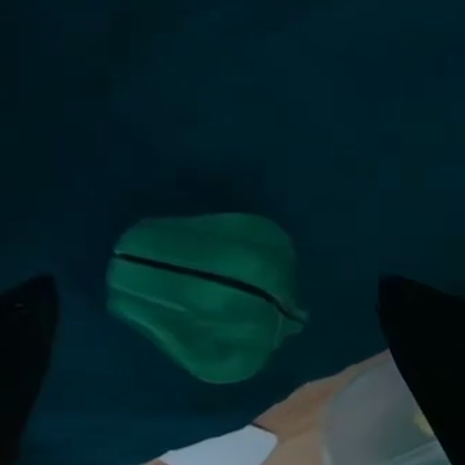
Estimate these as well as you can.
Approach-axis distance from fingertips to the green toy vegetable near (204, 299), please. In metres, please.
Approx. 0.007 meters.

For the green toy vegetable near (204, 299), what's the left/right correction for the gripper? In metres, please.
Left 0.004 meters.

